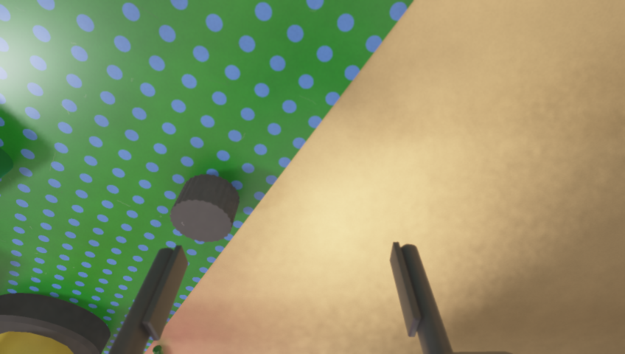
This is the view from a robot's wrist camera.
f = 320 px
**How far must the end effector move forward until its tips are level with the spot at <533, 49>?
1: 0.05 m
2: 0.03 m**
1

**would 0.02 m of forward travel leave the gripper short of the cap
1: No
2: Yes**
2

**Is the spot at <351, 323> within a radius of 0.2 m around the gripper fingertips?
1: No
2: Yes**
2

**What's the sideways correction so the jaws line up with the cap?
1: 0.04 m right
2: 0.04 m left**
2

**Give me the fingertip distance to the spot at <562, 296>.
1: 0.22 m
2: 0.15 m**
1

